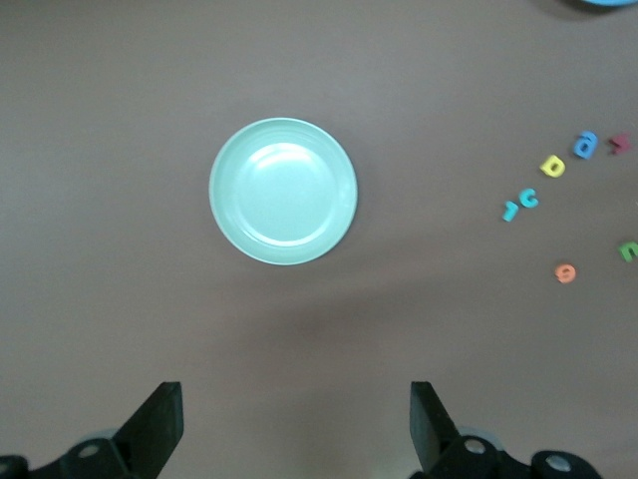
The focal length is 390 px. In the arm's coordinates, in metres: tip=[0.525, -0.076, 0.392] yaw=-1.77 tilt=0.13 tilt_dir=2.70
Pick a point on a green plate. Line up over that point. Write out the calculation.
Green plate: pixel (282, 189)
Going straight down, the gripper lands at: (323, 229)
Offset right in the picture ≈ -0.055 m
Offset up in the picture ≈ 0.056 m
Picture right, in the arm's axes = (cos(yaw), sin(yaw)) = (cos(-1.77), sin(-1.77)) = (-0.198, -0.980)
Picture up, in the arm's axes = (-sin(yaw), cos(yaw)) = (0.980, -0.198)
Move = offset right × picture right + offset up × picture up = -0.055 × (-0.198, -0.980) + 0.056 × (0.980, -0.198) = (0.066, 0.043) m
Goal = tip + move = (0.525, -0.076) + (0.066, 0.043) = (0.591, -0.033) m
Distance to move = √(0.066² + 0.043²) = 0.079 m
Lined up already (within 0.02 m)? 0.079 ≥ 0.02, so no
